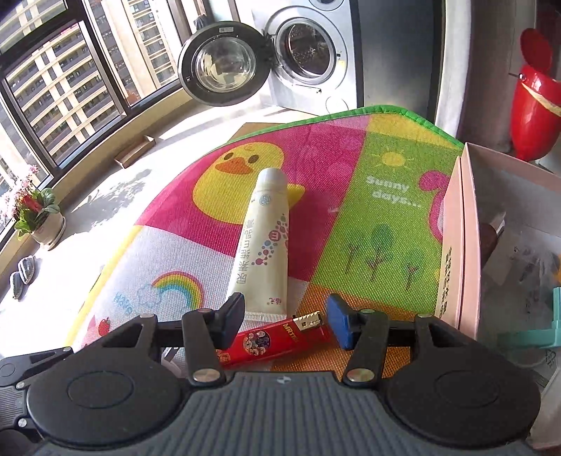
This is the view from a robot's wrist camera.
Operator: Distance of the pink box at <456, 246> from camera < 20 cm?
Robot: Yes.
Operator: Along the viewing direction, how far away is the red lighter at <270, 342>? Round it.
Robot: Approx. 15 cm.
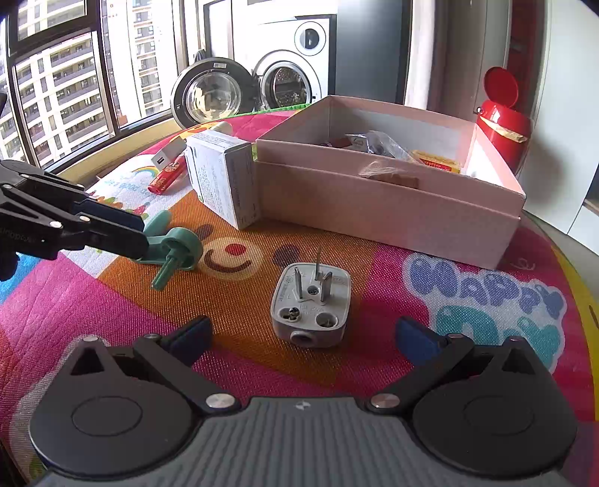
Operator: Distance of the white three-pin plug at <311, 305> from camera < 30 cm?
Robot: Yes.
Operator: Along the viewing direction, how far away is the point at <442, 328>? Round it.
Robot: Approx. 15 cm.
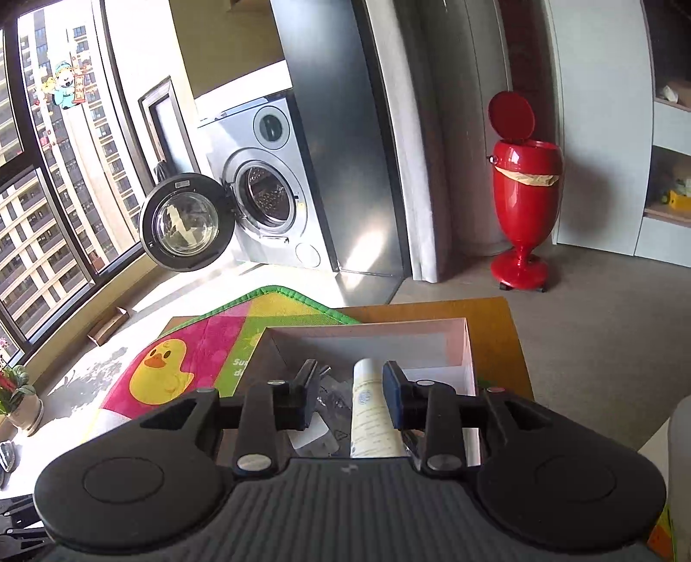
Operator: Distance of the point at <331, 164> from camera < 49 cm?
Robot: No.
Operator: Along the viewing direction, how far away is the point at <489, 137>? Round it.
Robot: Approx. 103 cm.
